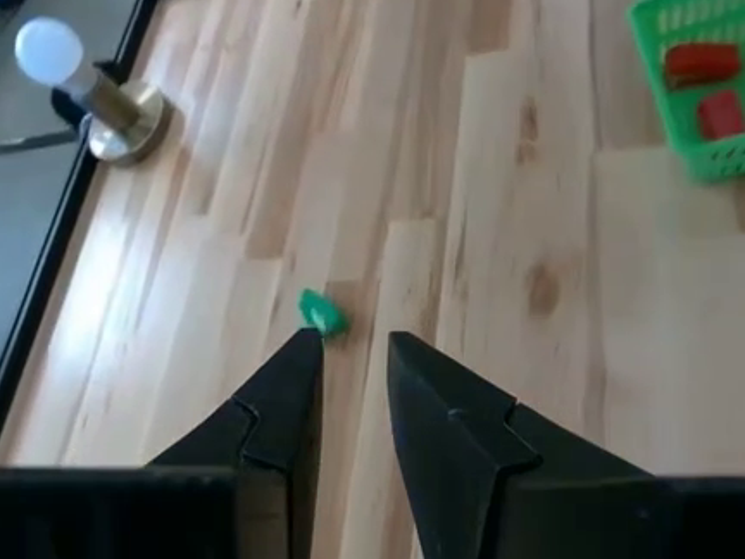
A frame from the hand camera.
How should the jaws travel relative to themselves to get to the green basket at pixel <742, 6>, in cm? Digits only. Use signs: + is right and up and forward.

[+24.8, +8.9, +26.1]

